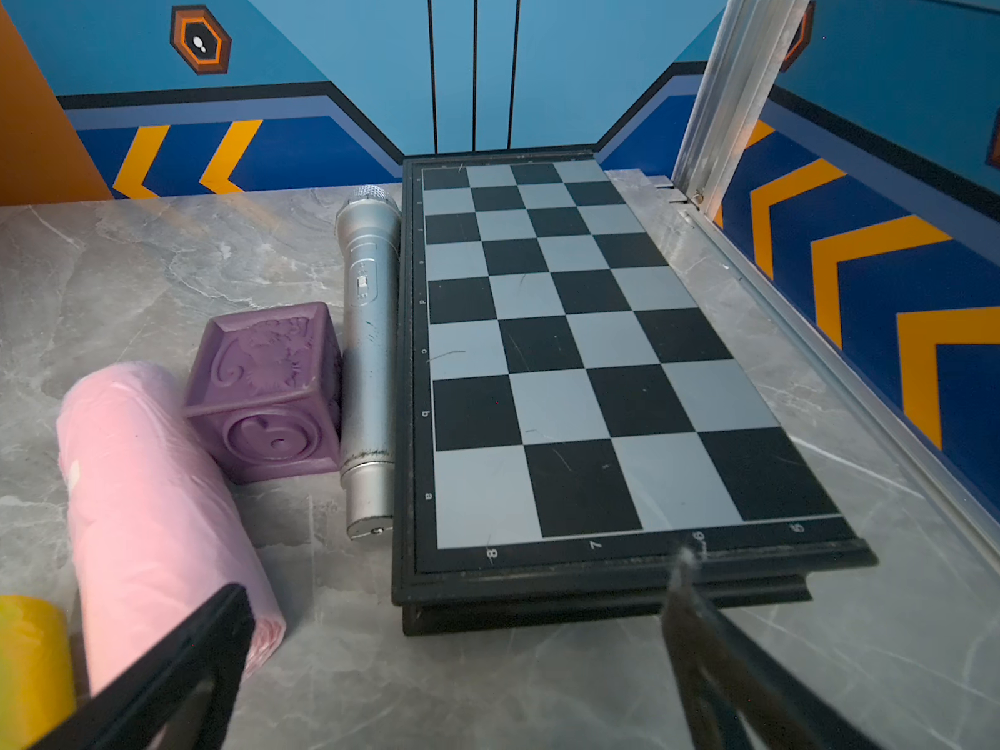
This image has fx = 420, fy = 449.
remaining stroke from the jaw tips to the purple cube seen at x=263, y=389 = 9 cm.
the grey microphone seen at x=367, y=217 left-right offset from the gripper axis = 6 cm left.
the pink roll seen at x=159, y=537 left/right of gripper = Left.
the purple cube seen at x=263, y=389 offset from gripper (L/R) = 8 cm left.
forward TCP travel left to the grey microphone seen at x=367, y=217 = 23 cm.
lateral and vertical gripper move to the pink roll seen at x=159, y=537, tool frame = 10 cm left, 2 cm down.
